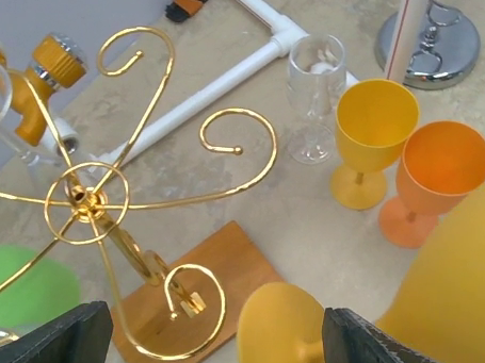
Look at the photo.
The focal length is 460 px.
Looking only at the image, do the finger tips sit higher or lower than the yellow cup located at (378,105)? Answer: The finger tips are lower in the image.
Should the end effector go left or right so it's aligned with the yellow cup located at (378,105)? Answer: The answer is right.
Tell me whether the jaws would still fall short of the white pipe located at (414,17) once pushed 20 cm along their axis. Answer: Yes
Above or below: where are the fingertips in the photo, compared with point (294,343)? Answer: In the photo, the fingertips are above point (294,343).
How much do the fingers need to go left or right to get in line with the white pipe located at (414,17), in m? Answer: For the white pipe located at (414,17): 0.189 m right.
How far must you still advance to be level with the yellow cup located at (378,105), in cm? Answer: About 35.1 cm, forward only.
